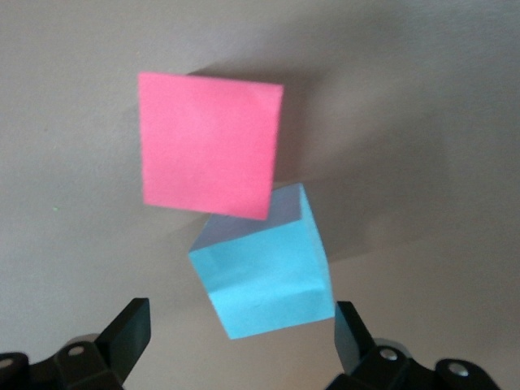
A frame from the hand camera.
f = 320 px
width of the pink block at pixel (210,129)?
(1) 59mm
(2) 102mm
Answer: 1
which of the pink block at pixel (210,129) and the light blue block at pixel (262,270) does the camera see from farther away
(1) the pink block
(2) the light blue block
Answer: 2
